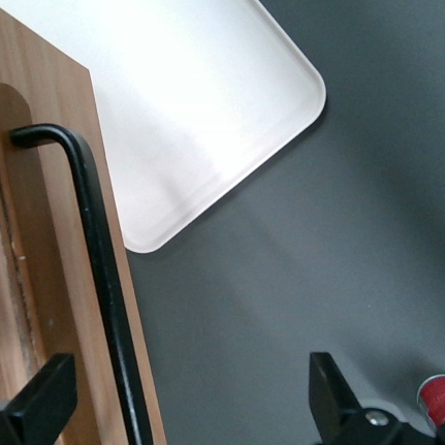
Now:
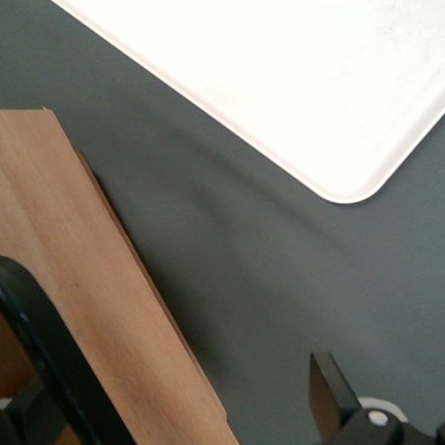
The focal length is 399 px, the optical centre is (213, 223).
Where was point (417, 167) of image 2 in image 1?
[191, 240]
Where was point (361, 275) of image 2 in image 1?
[139, 313]
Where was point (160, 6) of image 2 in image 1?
hidden
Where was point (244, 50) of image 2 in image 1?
hidden
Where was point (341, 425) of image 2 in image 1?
on the gripper
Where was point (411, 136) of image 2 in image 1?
[190, 216]
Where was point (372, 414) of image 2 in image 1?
on the gripper
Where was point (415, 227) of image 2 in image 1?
[182, 284]
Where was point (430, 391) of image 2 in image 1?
[170, 421]
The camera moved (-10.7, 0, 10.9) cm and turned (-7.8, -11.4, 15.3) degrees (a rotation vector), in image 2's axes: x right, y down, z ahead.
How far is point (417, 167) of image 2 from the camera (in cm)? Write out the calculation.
Same point in image 1: (191, 240)
Lens distortion: small
With the camera's turn undone = (191, 240) rotated by (7.8, 11.4, -15.3) degrees = (268, 181)
Disparity in x = 268 - 417 = -149 px
Pixels from centre = 268 - 213 = 55 px
Depth = (focal length · move right - pixels from centre · move ahead) / disparity = (399 · (-10.7) - 55 · 10.9) / (-149) = (-4269.3 - 599.5) / (-149) = -4868.8 / (-149) = 32.7 cm
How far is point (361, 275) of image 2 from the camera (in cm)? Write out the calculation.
Same point in image 1: (139, 313)
Lens distortion: small
With the camera's turn undone = (139, 313) rotated by (7.8, 11.4, -15.3) degrees = (237, 262)
Disparity in x = 237 - 361 = -124 px
Pixels from centre = 237 - 213 = 24 px
Depth = (focal length · move right - pixels from centre · move ahead) / disparity = (399 · (-10.7) - 24 · 10.9) / (-124) = (-4269.3 - 261.6) / (-124) = -4530.9 / (-124) = 36.5 cm
